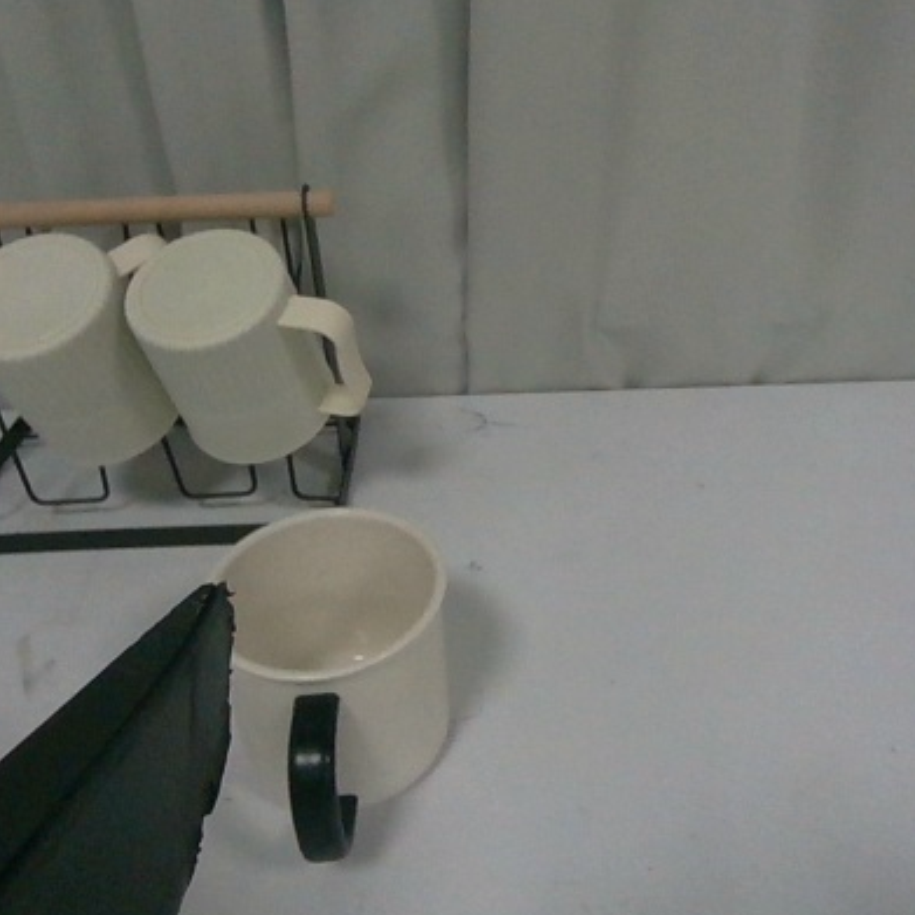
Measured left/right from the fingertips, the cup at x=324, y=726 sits 6.5 centimeters to the left.
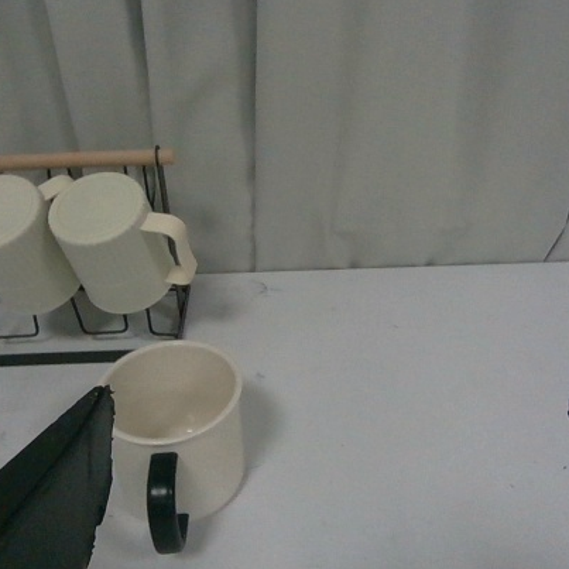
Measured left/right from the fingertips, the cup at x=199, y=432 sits 5.1 centimeters to the left.
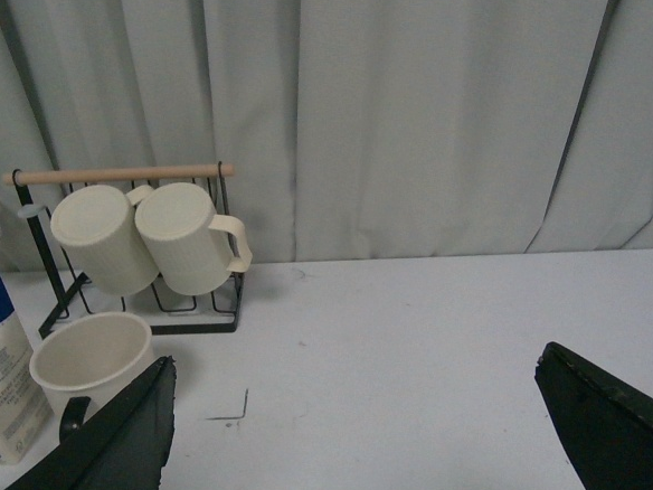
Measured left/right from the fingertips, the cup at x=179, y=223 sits 12.4 centimeters to the left.
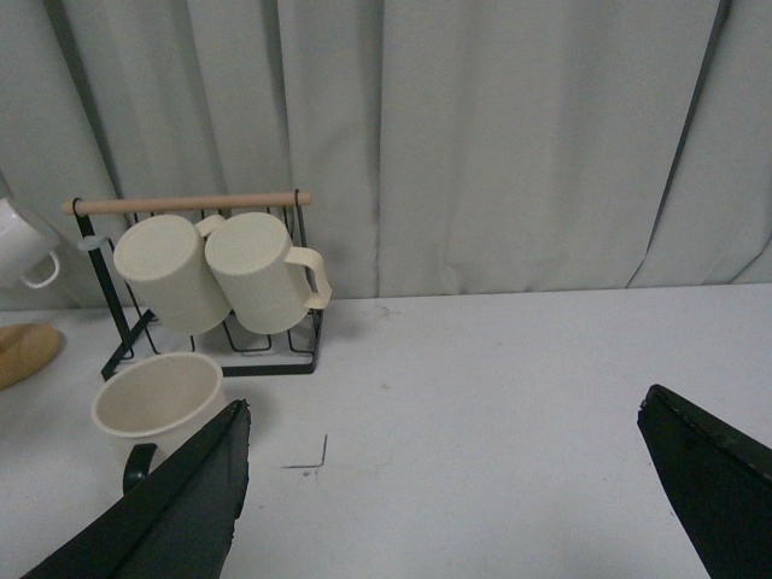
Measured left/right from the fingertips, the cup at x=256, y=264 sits 12.0 centimeters to the left.
